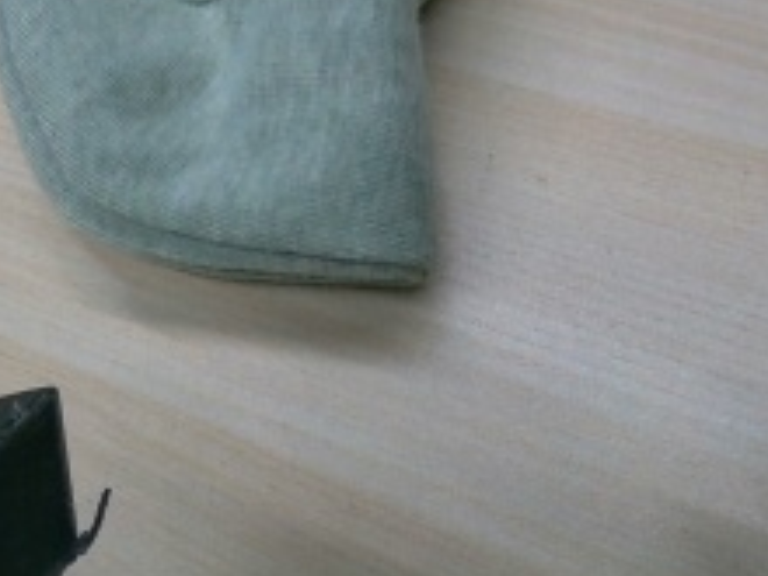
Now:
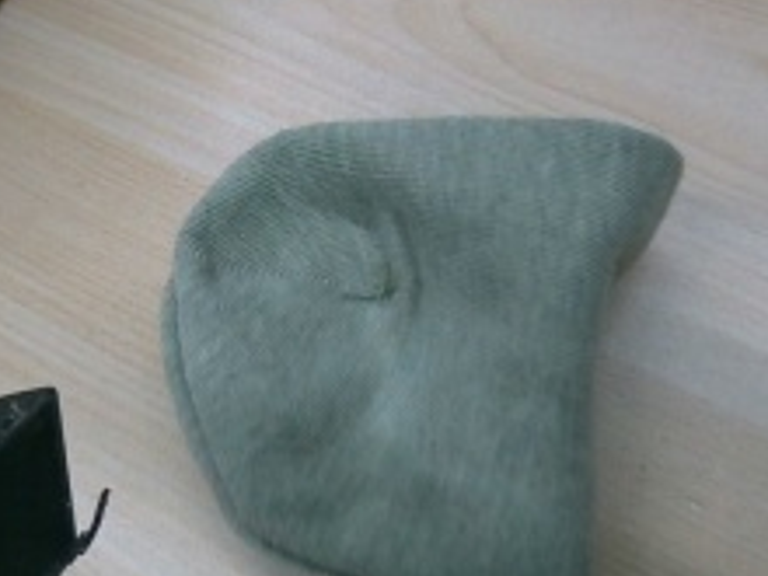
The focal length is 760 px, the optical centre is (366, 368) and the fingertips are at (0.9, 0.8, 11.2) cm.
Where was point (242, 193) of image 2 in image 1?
out of view
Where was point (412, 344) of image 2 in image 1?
[244, 26]
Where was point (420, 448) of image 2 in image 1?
[251, 100]
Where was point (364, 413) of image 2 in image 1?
[201, 94]
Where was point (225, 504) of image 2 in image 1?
[48, 168]
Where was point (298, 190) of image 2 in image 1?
out of view
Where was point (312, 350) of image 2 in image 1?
[142, 26]
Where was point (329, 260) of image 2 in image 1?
out of view
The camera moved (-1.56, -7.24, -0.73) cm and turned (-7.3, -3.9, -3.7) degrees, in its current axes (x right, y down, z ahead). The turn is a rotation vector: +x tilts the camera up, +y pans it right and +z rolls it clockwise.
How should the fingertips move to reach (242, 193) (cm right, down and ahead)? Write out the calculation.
Match in image 1: out of view, so can't triangulate
Estimated depth: about 13.6 cm
Right of the camera = (x - centre x) * depth / focal length = (242 - 366) * 13.6 / 760 = -2.2 cm
Down from the camera = (y - centre y) * depth / focal length = (193 - 368) * 13.6 / 760 = -3.1 cm
Offset = (right, down, depth) - fingertips = (-2.2, -3.1, 13.6) - (0.9, 0.8, 11.2) = (-3.1, -3.9, 2.4) cm
Between the fingers? no
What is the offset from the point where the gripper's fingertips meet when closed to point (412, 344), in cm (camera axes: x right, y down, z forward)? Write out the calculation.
Match in image 1: (244, 26)
Lens distortion: small
Corrected for the turn = (244, 26) rotated by (7.3, 3.9, 3.7) degrees = (317, -101)
Shift in y = -101 - 344 = -445 px
Pixels from centre = -101 - 368 = -469 px
Depth = (focal length * move down - pixels from centre * move ahead) / shift = (760 * (-7.24) - (-469) * (-0.73)) / (-445) = (-5502.4 - 342.37) / (-445) = -5844.77 / (-445) = 13.1 cm
Right of the camera = (x - centre x) * depth / focal length = (412 - 366) * 13.1 / 760 = 0.8 cm
Down from the camera = (y - centre y) * depth / focal length = (344 - 368) * 13.1 / 760 = -0.4 cm
Offset = (right, down, depth) - fingertips = (0.8, -0.4, 13.1) - (0.9, 0.8, 11.2) = (-0.1, -1.2, 1.9) cm
Between the fingers? no
